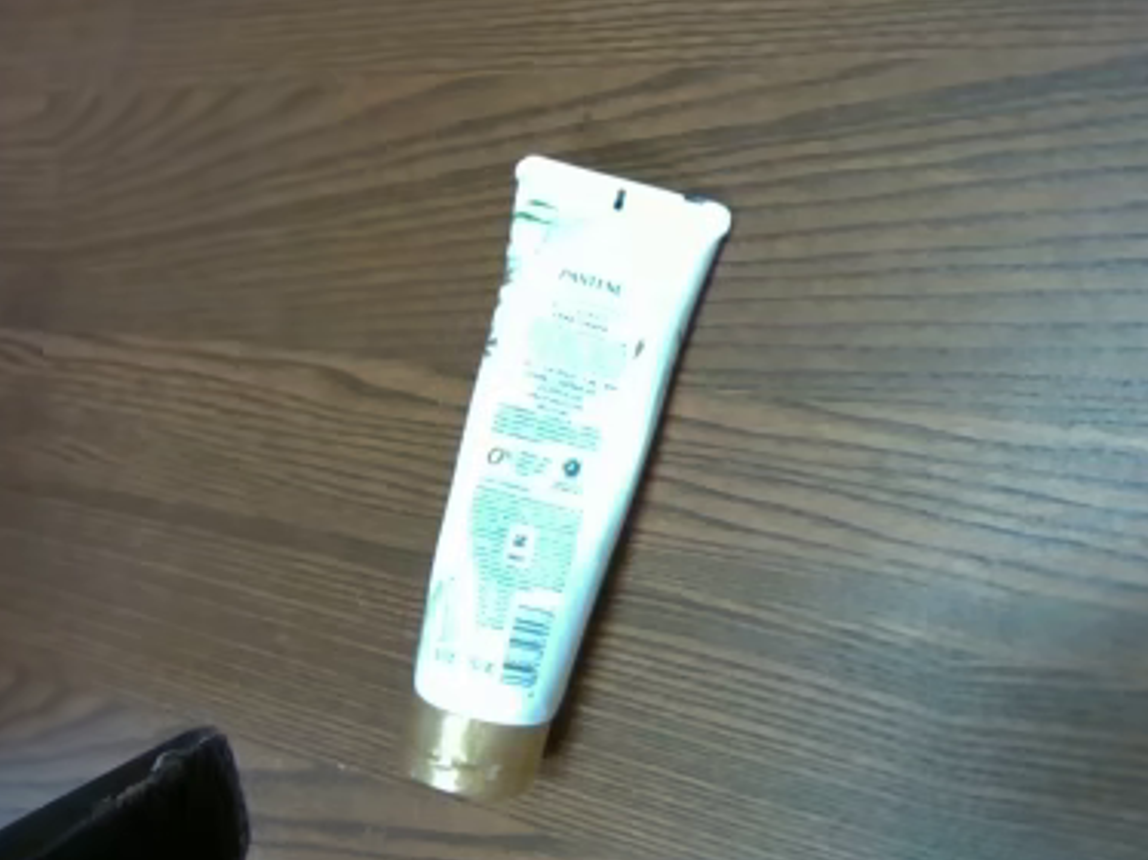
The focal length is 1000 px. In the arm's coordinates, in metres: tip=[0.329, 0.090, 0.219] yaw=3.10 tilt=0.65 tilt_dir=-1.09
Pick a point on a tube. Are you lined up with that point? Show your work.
Tube: pixel (612, 253)
Where the gripper would land if lowered vertically: (983, 623)
Error right in the image ~ -0.120 m
Error up in the image ~ 0.123 m
Image right, in the arm's axes = (cos(yaw), sin(yaw)) = (cos(3.10), sin(3.10)) = (-0.999, 0.042)
Image up, in the arm's axes = (-sin(yaw), cos(yaw)) = (-0.042, -0.999)
Move = error right * image right + error up * image up = -0.120 * (-0.999, 0.042) + 0.123 * (-0.042, -0.999) = (0.115, -0.128) m
Target = tip + move = (0.329, 0.090) + (0.115, -0.128) = (0.444, -0.038) m
Distance to move = sqrt(0.115**2 + (-0.128)**2) = 0.172 m
Lined up (within 0.02 m)? 0.172 >= 0.02, so no
